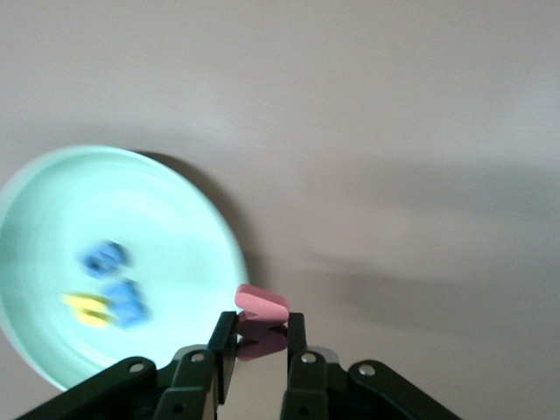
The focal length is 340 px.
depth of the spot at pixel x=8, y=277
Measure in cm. ~26.0 centimetres
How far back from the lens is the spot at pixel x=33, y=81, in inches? ~9.9 inches
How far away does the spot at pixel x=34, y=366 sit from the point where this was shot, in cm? ~26.2 centimetres
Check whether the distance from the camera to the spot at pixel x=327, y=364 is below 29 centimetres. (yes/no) yes
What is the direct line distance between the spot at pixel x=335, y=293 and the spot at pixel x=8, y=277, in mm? ~251 millimetres
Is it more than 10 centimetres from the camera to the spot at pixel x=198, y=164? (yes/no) yes
